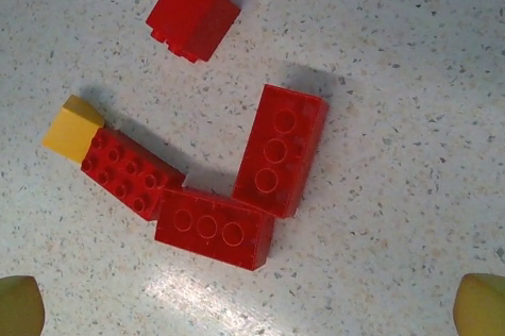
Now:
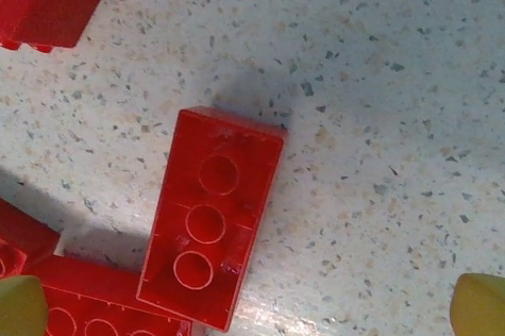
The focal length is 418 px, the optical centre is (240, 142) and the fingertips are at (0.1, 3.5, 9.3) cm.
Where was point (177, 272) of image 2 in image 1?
[256, 182]
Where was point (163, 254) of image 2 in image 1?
[248, 171]
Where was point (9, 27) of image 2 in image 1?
[179, 42]
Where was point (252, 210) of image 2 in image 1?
[303, 143]
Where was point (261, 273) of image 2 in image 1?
[310, 200]
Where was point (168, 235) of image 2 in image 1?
[252, 159]
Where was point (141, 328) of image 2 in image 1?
[232, 220]
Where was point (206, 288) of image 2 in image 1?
[274, 191]
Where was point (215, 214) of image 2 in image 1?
[281, 145]
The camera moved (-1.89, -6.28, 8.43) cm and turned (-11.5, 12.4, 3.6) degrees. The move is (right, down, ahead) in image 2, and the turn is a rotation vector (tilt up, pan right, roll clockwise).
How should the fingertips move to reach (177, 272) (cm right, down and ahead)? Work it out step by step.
Same point in image 1: (256, 182)
Lens distortion: small
With the camera's turn undone = (256, 182) rotated by (11.5, -12.4, -3.6) degrees = (164, 99)
Disparity in y = 99 - 272 = -173 px
Pixels from centre = 99 - 142 = -43 px
Depth = (focal length · move down - pixels from centre · move ahead) / disparity = (418 · (-6.28) - (-43) · 8.43) / (-173) = (-2625.04 - (-362.49)) / (-173) = -2262.55 / (-173) = 13.1 cm
Right of the camera = (x - centre x) · depth / focal length = (177 - 240) · 13.1 / 418 = -2.0 cm
Down from the camera = (y - centre y) · depth / focal length = (272 - 142) · 13.1 / 418 = 4.1 cm
From the fingertips = (right, down, depth) - fingertips = (-2.0, 4.1, 13.1) - (0.1, 3.5, 9.3) = (-2.1, 0.6, 3.8) cm
Is that point where the fingertips would close? no
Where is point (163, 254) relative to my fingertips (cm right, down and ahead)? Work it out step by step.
Same point in image 1: (248, 171)
Lens distortion: small
With the camera's turn undone = (248, 171) rotated by (11.5, -12.4, -3.6) degrees = (155, 89)
Disparity in y = 89 - 254 = -165 px
Pixels from centre = 89 - 142 = -53 px
Depth = (focal length · move down - pixels from centre · move ahead) / disparity = (418 · (-6.28) - (-53) · 8.43) / (-165) = (-2625.04 - (-446.79)) / (-165) = -2178.25 / (-165) = 13.2 cm
Right of the camera = (x - centre x) · depth / focal length = (163 - 240) · 13.2 / 418 = -2.4 cm
Down from the camera = (y - centre y) · depth / focal length = (254 - 142) · 13.2 / 418 = 3.5 cm
From the fingertips = (right, down, depth) - fingertips = (-2.4, 3.5, 13.2) - (0.1, 3.5, 9.3) = (-2.5, 0.0, 3.9) cm
Is that point where the fingertips would close? no
